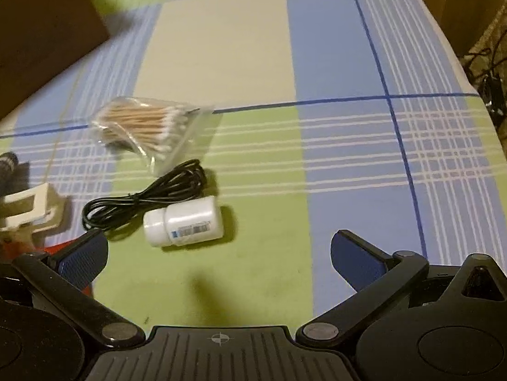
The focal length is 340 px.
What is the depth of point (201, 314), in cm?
19.8
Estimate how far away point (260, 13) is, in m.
0.34
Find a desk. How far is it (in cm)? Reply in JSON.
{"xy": [335, 39], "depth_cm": 29.5}
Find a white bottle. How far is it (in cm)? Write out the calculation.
Location: (184, 227)
Edges: (178, 203), (187, 245)
Apparent span = √((187 − 178)² + (245 − 203)²) = 43 px
Real span ≈ 2.7 cm
Distance = focal length × real span / apparent span = 340 × 2.7 / 43 = 21.3 cm
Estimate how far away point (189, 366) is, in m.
0.05
